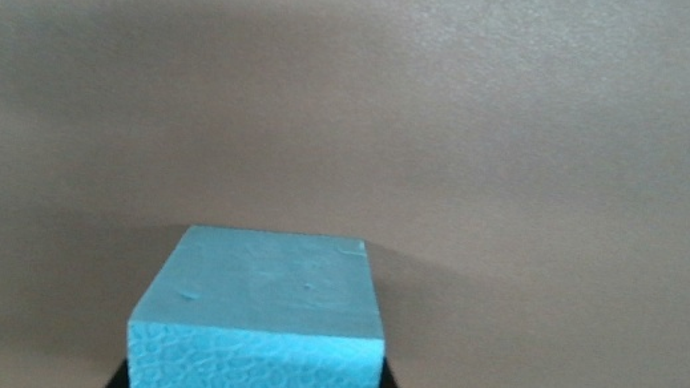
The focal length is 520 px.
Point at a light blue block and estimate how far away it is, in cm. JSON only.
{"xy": [255, 344], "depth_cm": 11.5}
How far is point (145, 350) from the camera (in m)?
0.116
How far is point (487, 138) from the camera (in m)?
0.162
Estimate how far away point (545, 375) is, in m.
0.187
